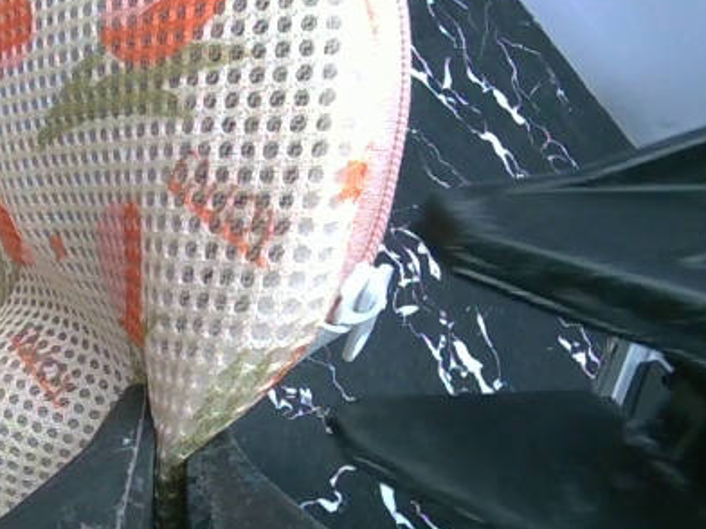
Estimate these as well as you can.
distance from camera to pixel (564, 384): 489 millimetres
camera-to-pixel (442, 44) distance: 495 millimetres
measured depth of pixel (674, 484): 165 millimetres
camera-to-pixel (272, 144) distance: 106 millimetres
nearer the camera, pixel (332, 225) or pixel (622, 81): pixel (332, 225)
